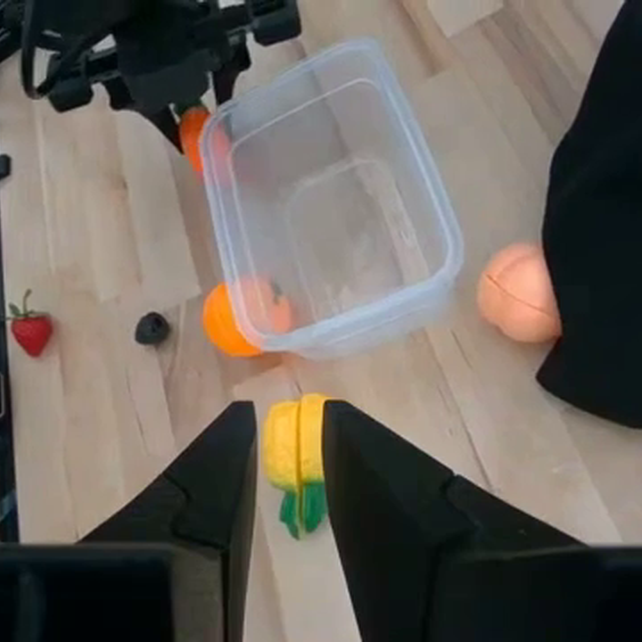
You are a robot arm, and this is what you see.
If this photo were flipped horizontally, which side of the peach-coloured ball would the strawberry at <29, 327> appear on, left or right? Right.
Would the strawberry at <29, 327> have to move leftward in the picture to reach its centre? No.
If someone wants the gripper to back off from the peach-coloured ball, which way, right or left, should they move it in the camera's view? Left.
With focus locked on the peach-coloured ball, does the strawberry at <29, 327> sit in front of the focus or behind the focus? Behind the focus.
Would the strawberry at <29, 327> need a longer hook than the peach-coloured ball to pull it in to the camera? Yes.
